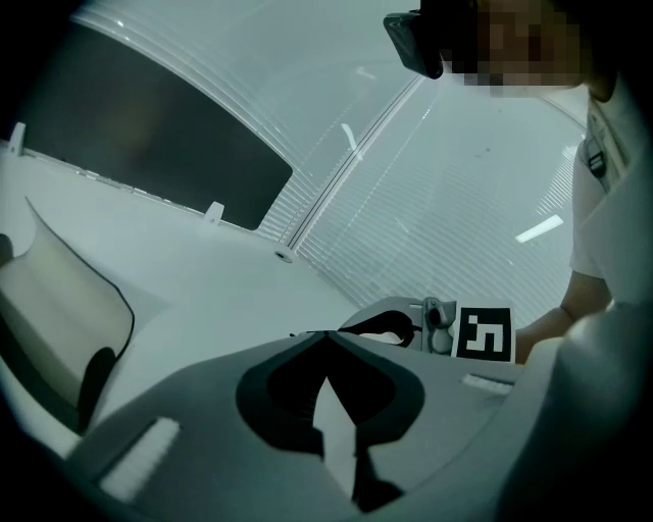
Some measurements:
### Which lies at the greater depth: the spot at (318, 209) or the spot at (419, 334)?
the spot at (318, 209)

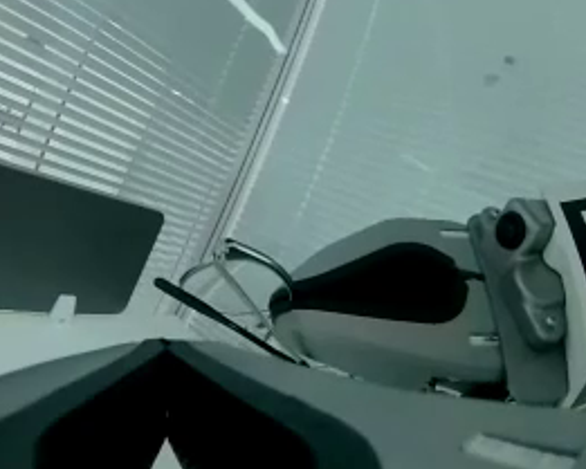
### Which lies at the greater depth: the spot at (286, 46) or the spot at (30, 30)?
the spot at (286, 46)

